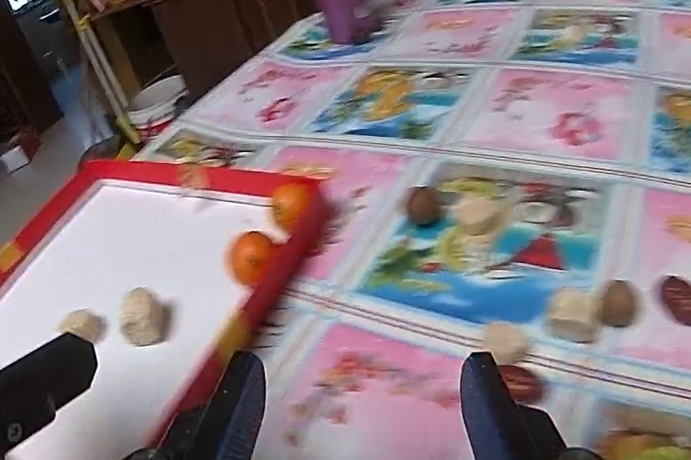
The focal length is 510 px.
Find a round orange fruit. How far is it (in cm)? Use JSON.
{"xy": [254, 248], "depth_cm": 28.5}
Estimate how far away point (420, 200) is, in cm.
30.2
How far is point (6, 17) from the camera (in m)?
2.71
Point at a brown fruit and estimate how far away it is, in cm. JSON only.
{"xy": [680, 297], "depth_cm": 22.0}
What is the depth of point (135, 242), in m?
0.36
